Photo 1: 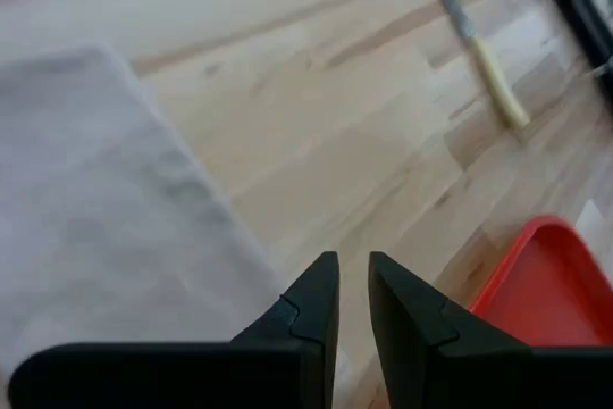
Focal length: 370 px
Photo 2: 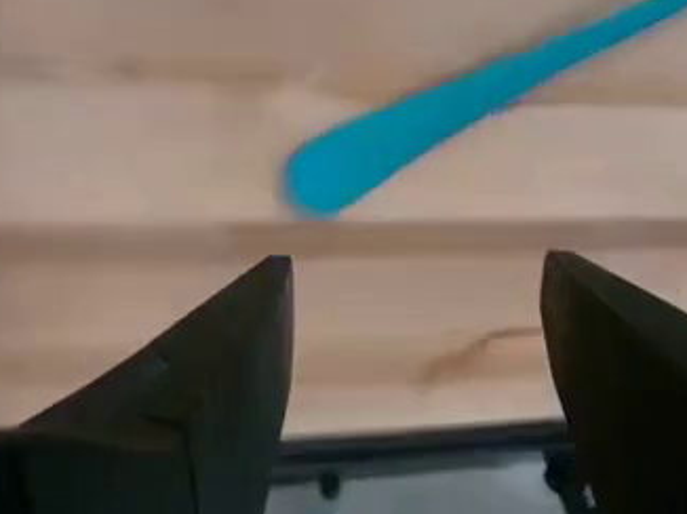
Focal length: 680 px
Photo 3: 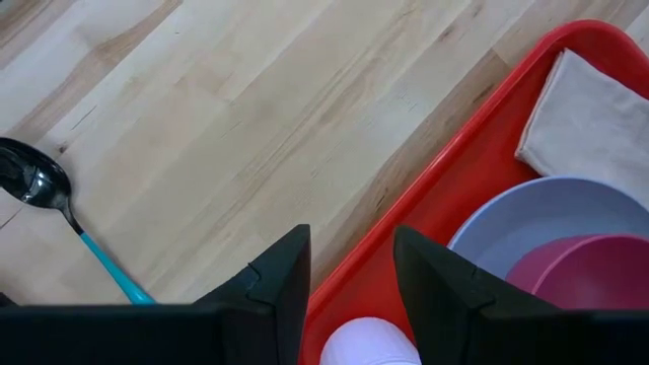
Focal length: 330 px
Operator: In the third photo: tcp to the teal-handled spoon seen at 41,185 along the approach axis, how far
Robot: Approximately 141 millimeters.
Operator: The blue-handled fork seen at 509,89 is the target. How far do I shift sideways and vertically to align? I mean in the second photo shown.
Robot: Jog 25 millimeters to the right and 16 millimeters up.
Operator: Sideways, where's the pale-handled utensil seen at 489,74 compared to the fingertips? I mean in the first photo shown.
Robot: About 163 millimeters to the right.
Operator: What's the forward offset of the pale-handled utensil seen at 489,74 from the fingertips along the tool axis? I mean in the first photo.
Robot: 313 millimeters along the approach axis.
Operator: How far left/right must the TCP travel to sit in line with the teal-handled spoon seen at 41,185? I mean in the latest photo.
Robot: Best guess: 234 millimeters to the left.
